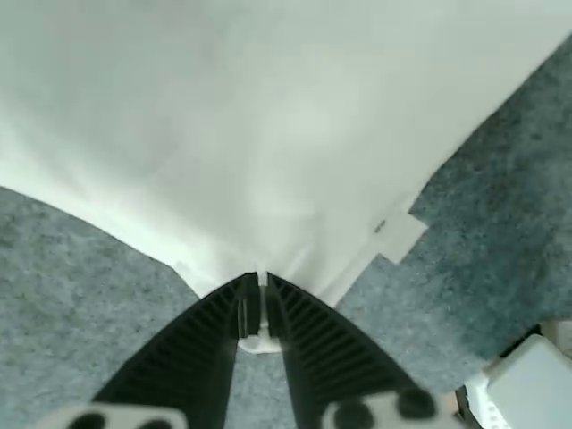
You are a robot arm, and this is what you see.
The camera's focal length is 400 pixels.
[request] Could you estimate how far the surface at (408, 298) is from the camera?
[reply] 19.5 centimetres
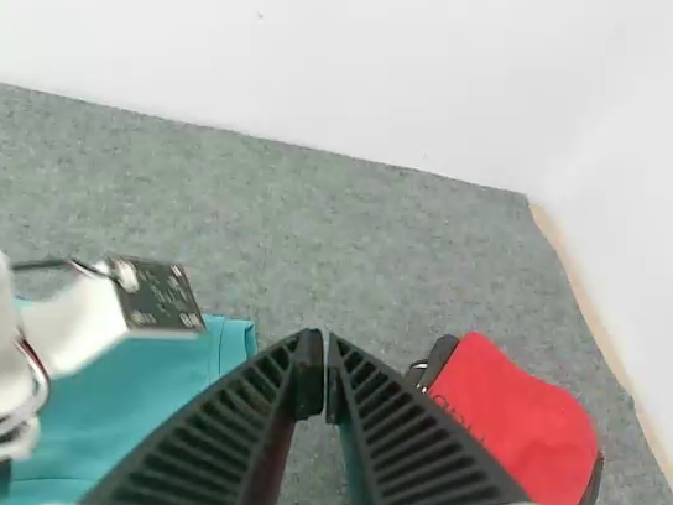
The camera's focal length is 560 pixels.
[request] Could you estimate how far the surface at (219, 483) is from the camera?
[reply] 8.5 centimetres
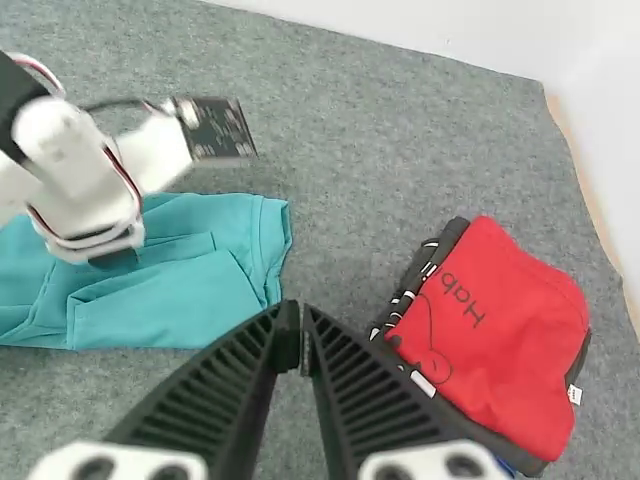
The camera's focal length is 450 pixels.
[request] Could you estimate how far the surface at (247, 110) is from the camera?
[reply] 43.8 centimetres
